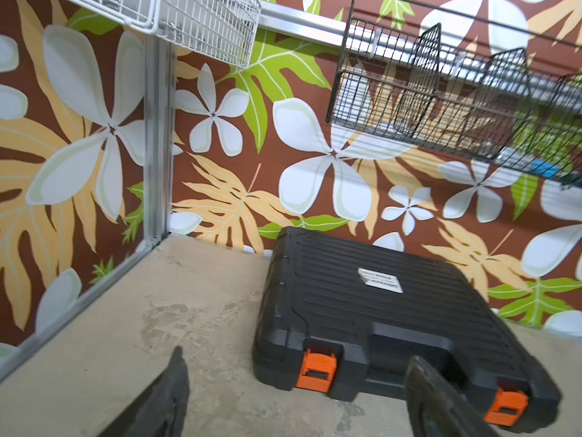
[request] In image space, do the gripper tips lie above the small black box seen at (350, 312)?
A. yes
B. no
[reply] B
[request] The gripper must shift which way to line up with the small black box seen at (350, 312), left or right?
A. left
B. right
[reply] B
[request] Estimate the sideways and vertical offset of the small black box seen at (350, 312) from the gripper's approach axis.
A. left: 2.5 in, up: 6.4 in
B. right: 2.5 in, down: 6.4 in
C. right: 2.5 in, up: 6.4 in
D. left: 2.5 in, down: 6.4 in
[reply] B
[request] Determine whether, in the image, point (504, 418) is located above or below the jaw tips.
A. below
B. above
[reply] A
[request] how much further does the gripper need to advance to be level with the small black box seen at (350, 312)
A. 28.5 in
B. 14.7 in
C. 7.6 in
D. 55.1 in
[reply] C
